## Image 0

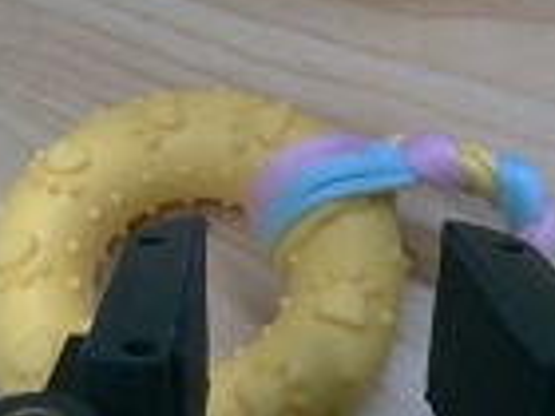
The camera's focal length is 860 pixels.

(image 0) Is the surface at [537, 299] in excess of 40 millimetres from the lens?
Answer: Yes
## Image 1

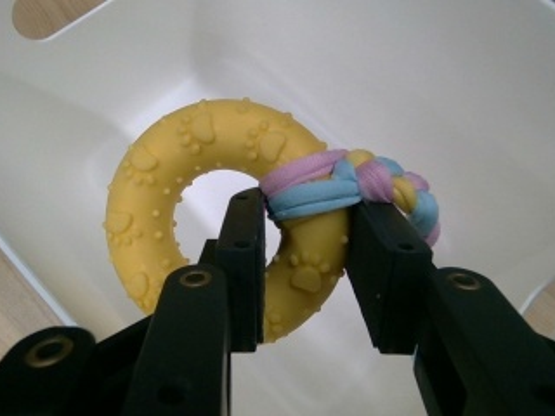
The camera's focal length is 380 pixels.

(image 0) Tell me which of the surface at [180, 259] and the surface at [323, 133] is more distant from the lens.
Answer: The surface at [323, 133] is further away.
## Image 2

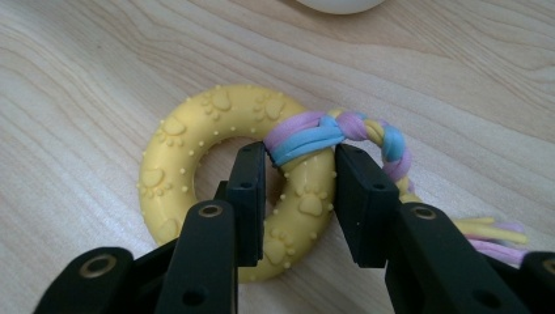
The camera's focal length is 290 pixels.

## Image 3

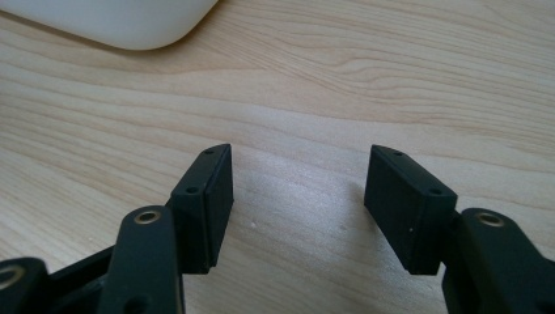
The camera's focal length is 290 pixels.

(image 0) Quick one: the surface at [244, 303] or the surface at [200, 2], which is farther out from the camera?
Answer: The surface at [200, 2] is more distant.
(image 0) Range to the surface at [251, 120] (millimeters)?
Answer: Close to 143 millimetres.
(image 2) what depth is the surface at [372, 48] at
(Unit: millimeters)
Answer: I'd estimate 131 millimetres.
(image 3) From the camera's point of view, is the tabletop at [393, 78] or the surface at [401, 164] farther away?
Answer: I think the tabletop at [393, 78].
